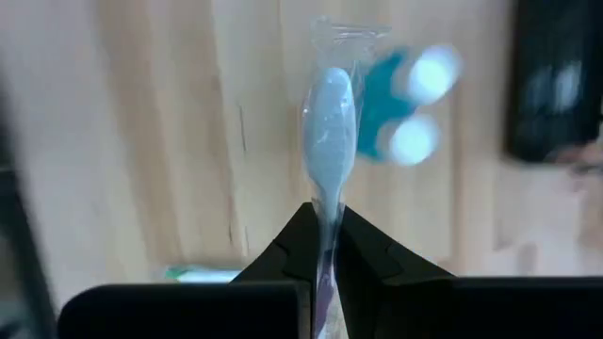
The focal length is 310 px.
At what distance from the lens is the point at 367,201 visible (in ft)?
0.809

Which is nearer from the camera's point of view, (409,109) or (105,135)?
(409,109)

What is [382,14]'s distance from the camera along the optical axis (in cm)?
22.3

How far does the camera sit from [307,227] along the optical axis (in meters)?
0.084

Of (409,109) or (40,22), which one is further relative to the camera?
(40,22)

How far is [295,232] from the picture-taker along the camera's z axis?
0.081 m

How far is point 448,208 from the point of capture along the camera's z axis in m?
0.258

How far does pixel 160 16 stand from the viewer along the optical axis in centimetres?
20.3

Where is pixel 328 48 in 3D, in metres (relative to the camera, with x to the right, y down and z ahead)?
(0.021, -0.086, 0.222)

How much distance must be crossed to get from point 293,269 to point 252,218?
17.8cm

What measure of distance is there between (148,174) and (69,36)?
102 millimetres

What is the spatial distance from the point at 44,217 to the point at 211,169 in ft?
0.396

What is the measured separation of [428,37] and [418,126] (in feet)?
0.402

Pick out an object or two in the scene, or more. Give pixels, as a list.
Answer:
- wrapped toothbrush [327,141]

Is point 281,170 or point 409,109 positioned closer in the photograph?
point 409,109

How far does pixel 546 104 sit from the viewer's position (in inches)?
9.59

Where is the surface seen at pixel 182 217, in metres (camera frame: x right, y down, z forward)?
(-0.087, 0.037, 0.228)

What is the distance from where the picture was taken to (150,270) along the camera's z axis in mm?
231
